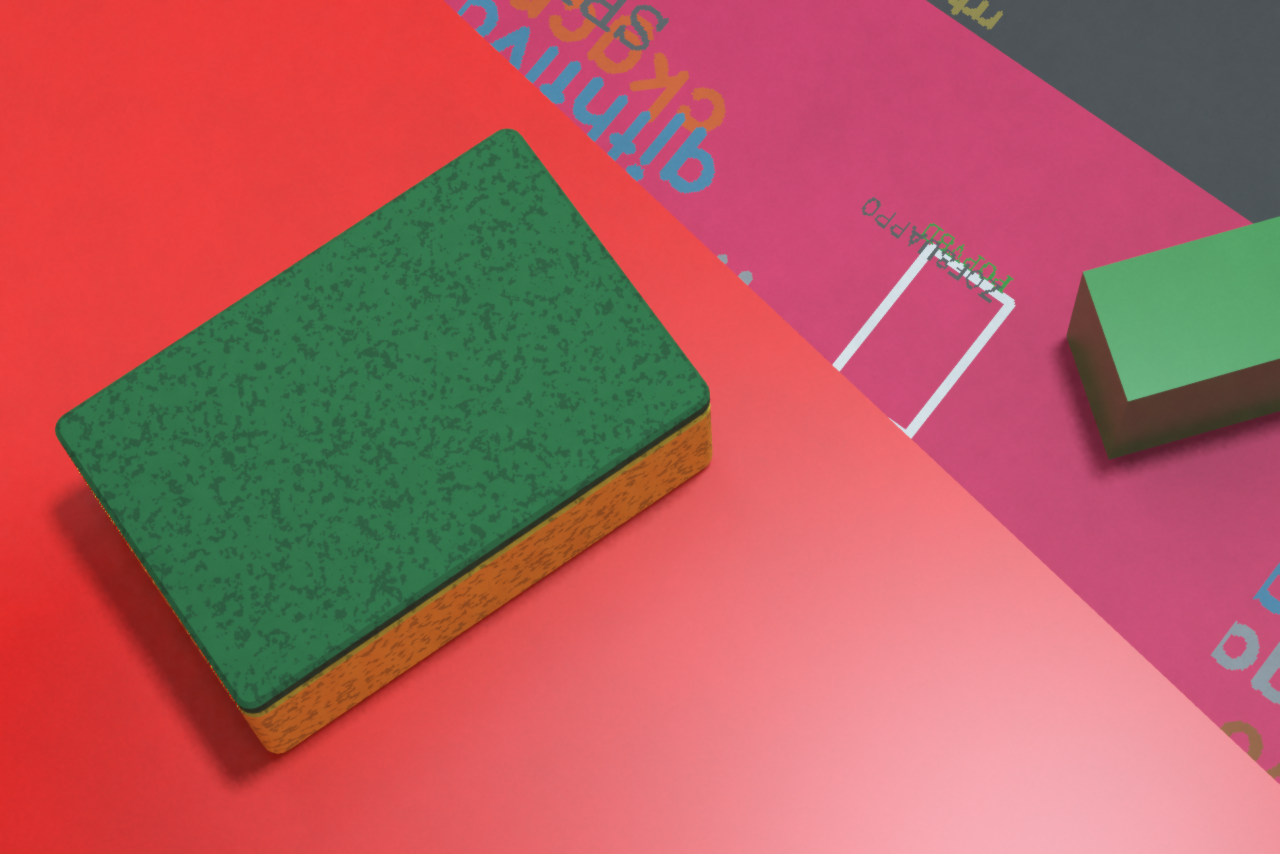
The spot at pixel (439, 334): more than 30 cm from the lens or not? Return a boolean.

true

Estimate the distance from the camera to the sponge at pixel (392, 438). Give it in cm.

It's 63.4 cm away.

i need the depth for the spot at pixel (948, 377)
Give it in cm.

Somewhere near 67.7 cm.

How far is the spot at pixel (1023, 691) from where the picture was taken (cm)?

Estimated at 65.7 cm.

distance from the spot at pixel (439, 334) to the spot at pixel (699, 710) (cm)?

The distance is about 8.8 cm.

